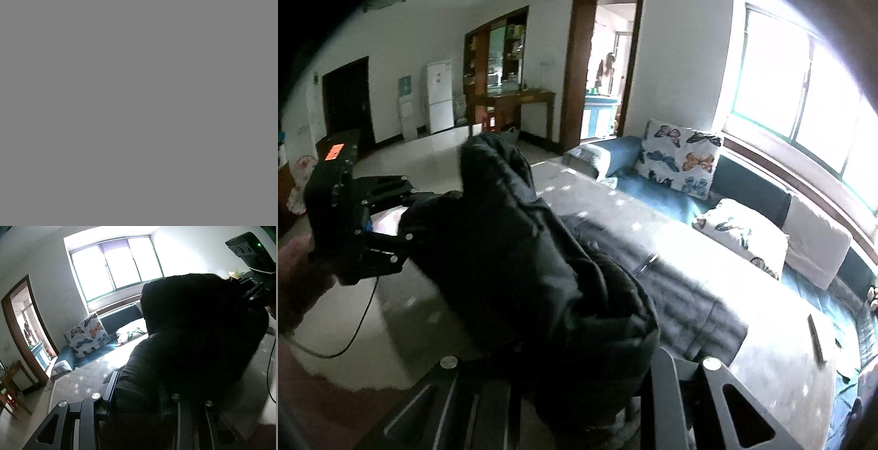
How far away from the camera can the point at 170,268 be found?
2.288 m

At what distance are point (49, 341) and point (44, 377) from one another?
89.0 centimetres

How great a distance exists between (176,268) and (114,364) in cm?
253.3

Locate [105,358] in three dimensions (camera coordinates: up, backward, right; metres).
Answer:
(-0.110, -0.578, -0.171)

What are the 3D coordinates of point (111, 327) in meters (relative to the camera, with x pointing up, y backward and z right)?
(0.162, -1.706, -0.410)

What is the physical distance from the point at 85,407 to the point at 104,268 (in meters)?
2.689

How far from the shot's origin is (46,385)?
5.080 feet

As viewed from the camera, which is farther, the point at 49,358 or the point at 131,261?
the point at 49,358

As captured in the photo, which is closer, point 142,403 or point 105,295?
point 142,403

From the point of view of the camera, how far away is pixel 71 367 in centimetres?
111.2

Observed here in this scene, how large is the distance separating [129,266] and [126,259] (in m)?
0.207

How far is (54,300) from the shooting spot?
4.518 ft

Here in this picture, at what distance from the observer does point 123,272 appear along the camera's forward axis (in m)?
2.288

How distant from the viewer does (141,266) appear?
238.3 centimetres

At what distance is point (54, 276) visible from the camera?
125.4 centimetres

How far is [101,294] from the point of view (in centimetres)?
228.6

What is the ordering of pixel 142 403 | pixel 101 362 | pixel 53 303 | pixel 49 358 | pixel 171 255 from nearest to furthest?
1. pixel 142 403
2. pixel 101 362
3. pixel 53 303
4. pixel 171 255
5. pixel 49 358

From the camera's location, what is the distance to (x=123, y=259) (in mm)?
2158

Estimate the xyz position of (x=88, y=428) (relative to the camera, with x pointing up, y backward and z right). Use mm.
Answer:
(-54, -47, -30)

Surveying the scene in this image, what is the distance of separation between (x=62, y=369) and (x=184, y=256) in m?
2.698

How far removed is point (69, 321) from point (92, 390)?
5.145 ft

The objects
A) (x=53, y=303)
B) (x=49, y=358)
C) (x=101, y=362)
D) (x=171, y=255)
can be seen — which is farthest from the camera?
(x=49, y=358)
